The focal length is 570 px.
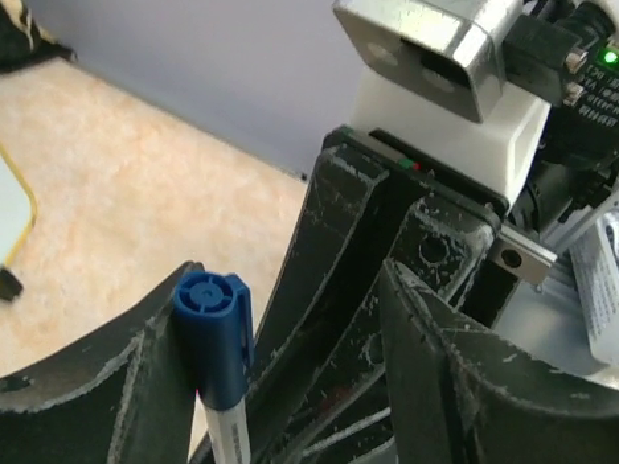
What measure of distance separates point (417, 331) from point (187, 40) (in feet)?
2.58

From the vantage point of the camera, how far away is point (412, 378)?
9.9cm

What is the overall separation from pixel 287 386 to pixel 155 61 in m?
0.76

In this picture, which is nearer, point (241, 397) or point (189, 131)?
point (241, 397)

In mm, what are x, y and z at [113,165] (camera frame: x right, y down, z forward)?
(-239, -81, 683)

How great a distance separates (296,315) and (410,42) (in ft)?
0.29

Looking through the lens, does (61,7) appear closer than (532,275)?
No

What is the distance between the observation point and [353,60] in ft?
2.52

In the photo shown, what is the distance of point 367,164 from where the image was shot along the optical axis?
167mm

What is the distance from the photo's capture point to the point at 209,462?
177 millimetres

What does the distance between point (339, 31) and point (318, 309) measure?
64.2 centimetres

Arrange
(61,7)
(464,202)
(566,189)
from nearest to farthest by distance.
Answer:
(464,202) → (566,189) → (61,7)

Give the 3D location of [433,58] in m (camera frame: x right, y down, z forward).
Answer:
(0.029, -0.040, 0.132)

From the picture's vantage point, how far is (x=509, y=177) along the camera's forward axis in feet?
0.54

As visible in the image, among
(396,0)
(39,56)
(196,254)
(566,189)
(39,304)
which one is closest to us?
(396,0)

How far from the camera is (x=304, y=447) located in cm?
17.1

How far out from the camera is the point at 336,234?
0.563ft

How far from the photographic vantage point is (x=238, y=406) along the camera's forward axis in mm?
135

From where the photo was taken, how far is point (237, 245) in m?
0.68

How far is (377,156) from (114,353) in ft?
0.34

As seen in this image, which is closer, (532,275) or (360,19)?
(360,19)

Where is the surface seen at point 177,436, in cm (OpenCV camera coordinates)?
(-2.4, 3.8, 10.7)

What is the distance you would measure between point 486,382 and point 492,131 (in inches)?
4.03
